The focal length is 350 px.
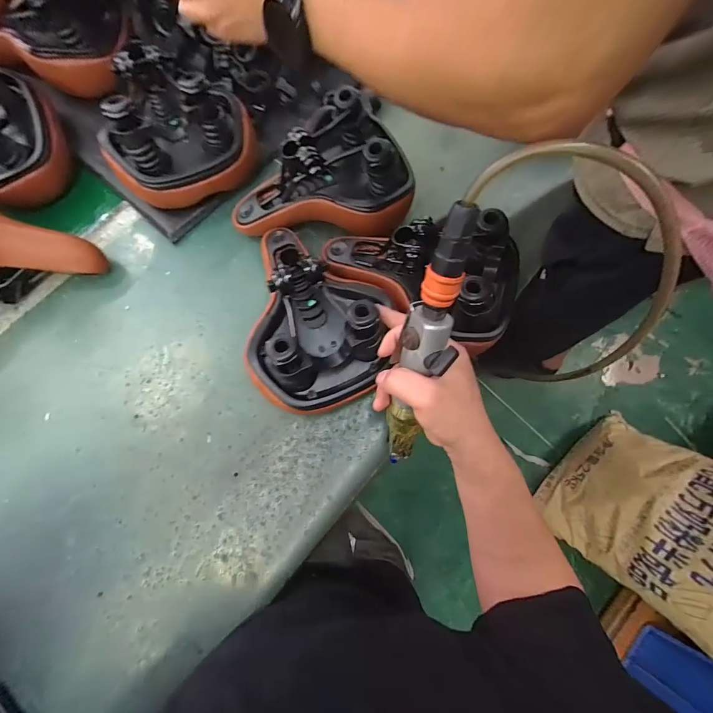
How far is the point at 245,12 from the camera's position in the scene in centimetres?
30.0

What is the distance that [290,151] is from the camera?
1.390 ft

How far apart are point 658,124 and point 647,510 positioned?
941mm

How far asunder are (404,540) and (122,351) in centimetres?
102.1

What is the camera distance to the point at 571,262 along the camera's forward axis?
437 mm

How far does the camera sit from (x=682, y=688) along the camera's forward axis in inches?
30.87

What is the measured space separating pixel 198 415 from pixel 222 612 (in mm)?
229

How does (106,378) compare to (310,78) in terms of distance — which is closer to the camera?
(106,378)

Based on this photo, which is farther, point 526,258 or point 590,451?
point 590,451

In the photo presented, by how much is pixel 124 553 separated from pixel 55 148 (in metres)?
0.56

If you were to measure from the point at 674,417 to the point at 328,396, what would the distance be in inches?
54.47

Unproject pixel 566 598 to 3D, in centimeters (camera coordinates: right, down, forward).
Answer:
(19.6, 22.6, 32.7)

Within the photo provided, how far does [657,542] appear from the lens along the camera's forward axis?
0.82 meters

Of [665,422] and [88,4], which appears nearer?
[88,4]

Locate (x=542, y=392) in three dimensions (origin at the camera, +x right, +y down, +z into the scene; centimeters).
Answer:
(66.1, 12.7, 124.4)

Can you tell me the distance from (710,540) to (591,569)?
371 mm

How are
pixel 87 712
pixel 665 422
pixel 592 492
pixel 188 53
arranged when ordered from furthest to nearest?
pixel 665 422 → pixel 592 492 → pixel 188 53 → pixel 87 712

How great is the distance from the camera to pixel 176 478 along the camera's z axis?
43.5 centimetres

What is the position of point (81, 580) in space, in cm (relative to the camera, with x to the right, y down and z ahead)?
(-31.8, 26.0, 40.6)

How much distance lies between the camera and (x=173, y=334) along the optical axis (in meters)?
0.48

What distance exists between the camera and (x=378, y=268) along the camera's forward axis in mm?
460

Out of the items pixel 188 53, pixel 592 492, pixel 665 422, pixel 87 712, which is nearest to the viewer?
pixel 87 712

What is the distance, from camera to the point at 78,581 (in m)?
0.41
